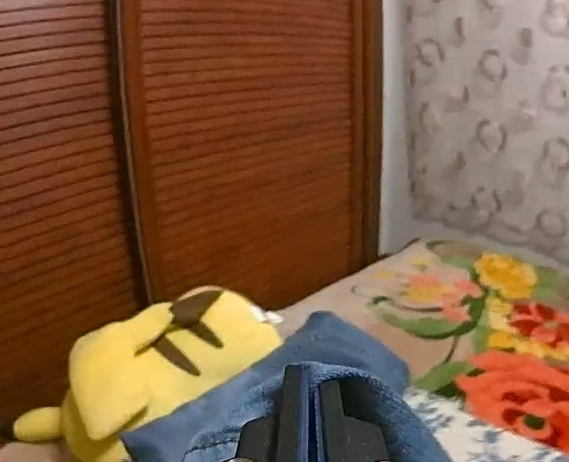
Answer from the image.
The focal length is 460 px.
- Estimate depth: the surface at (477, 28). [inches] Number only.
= 71.1
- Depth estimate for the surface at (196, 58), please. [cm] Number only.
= 86.8
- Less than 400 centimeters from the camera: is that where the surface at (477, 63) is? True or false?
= True.
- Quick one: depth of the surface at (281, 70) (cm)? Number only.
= 104.0
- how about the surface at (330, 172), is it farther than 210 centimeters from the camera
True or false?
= False.
